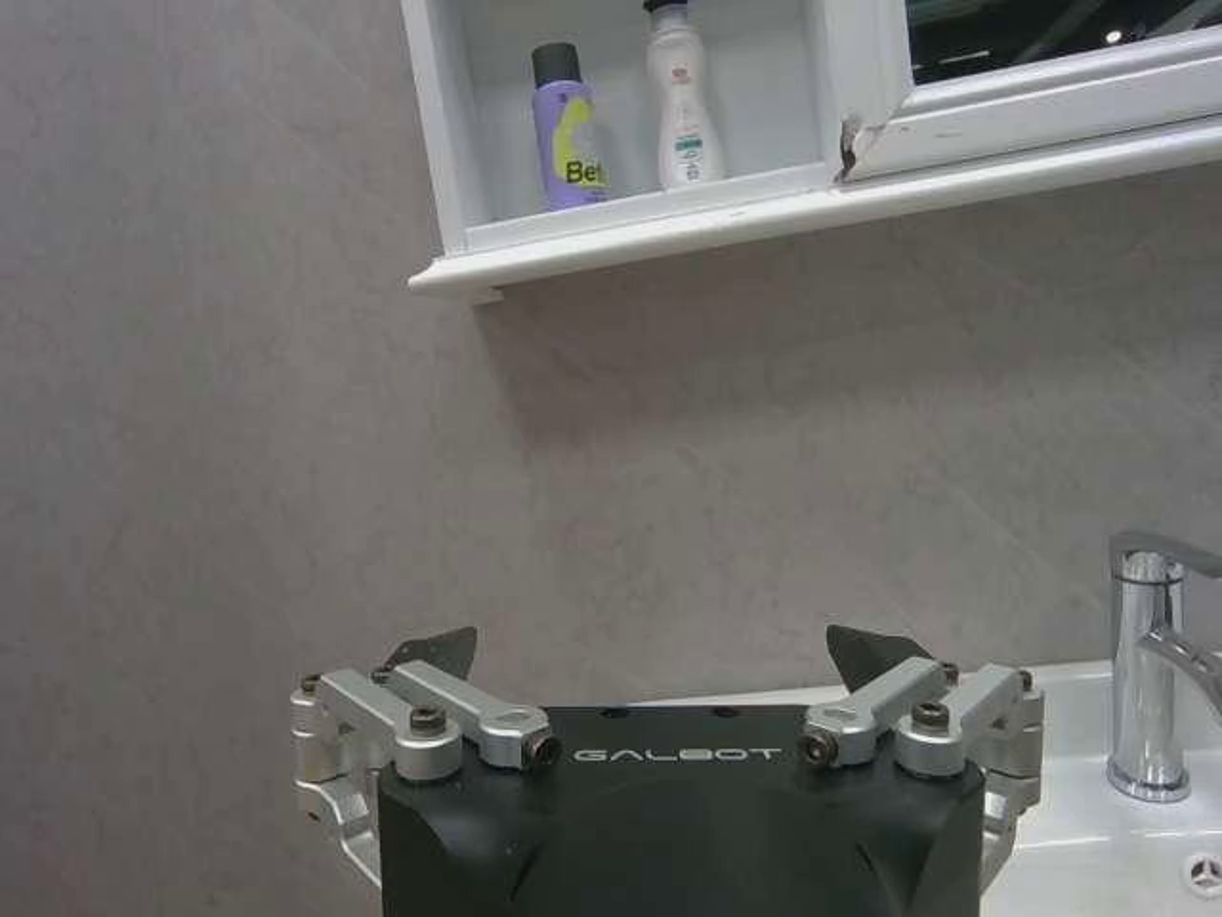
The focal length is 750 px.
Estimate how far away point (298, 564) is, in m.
0.694
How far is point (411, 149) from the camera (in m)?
0.624
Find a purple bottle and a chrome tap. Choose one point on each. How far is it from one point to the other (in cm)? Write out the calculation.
Purple bottle: at (575, 176), depth ≈ 53.5 cm
Chrome tap: at (1152, 648), depth ≈ 50.3 cm
Gap in the image plane ≈ 51.4 cm
Depth gap = 53.5 - 50.3 = 3.2 cm
Total distance = sqrt(gap in the image plane^2 + depth gap^2) = sqrt(51.4^2 + 3.2^2) = 51.5 cm
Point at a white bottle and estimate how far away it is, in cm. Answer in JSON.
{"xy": [690, 151], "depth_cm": 53.9}
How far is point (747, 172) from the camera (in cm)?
58.6
